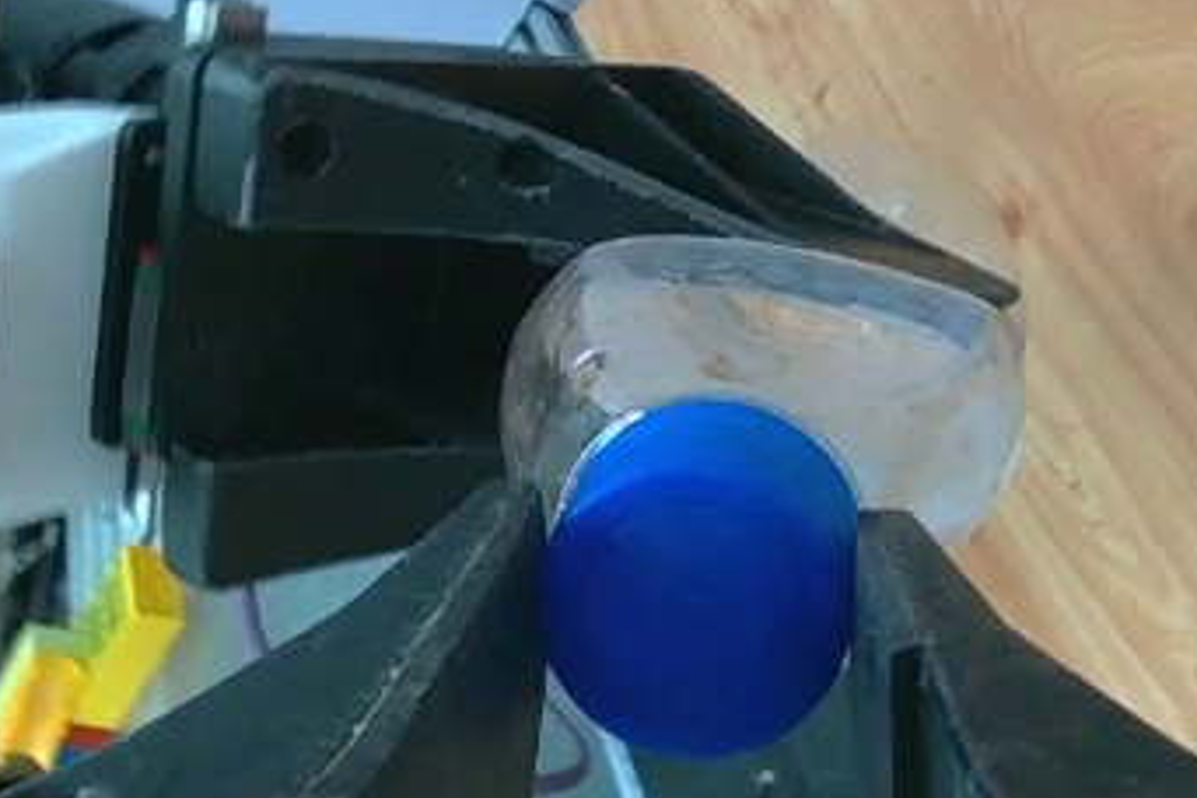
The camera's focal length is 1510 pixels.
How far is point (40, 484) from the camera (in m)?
0.21
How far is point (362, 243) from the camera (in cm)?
22.6
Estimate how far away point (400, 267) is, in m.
0.23
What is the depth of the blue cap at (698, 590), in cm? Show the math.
True size: about 3.3 cm
Edges: (693, 754), (704, 400)
Size in pixels = sqrt((704 - 693)^2 + (754 - 400)^2) = 354 px
Depth = focal length * true size / size in pixels = 1510 * 3.3 / 354 = 14.1 cm
